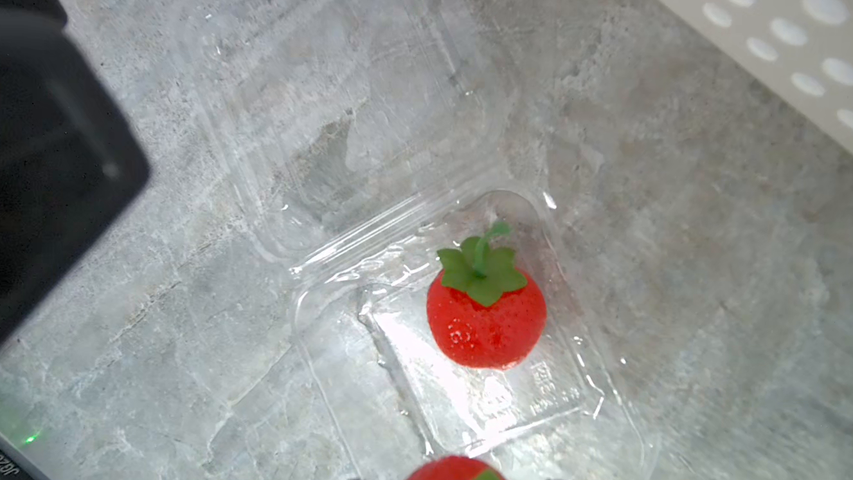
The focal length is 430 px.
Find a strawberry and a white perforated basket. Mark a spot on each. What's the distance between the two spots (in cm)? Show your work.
Strawberry: pixel (484, 299), depth ~ 13.8 cm
White perforated basket: pixel (823, 2), depth ~ 8.8 cm
Difference in the image plane ~ 9.1 cm
Depth difference = 13.8 - 8.8 = 5.0 cm
Straight-line distance = sqrt(difference in the image plane**2 + depth difference**2) = sqrt(9.1**2 + 5.0**2) = 10.4 cm
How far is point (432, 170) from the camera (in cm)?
16.9
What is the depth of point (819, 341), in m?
0.15
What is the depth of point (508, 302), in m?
0.14
